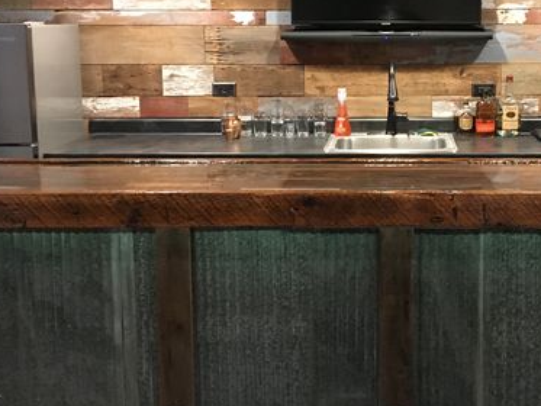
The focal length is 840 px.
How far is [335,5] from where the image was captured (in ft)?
15.6

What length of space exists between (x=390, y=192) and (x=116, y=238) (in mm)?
960

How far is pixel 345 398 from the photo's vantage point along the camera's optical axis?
299 centimetres

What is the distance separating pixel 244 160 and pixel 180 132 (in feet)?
3.08

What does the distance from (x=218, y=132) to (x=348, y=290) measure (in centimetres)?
249

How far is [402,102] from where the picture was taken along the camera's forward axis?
5000 mm

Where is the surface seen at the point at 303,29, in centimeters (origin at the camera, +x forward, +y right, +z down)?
(486, 19, -101)

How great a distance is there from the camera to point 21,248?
305 cm

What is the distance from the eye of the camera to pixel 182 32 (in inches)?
201

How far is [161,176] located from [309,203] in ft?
2.10

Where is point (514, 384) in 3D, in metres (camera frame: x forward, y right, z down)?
(2.88, 0.84, 0.63)

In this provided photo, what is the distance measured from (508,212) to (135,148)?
256cm

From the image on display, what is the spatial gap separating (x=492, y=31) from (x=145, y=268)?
9.13ft

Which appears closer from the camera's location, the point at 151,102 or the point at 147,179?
the point at 147,179

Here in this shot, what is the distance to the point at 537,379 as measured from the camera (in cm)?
287

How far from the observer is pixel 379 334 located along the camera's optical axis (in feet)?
9.57

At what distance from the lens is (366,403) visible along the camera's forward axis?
2.98 meters

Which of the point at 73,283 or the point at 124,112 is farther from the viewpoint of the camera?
the point at 124,112

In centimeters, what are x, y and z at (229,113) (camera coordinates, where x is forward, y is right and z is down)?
(511, -24, -54)

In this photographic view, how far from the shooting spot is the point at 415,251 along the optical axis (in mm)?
2834
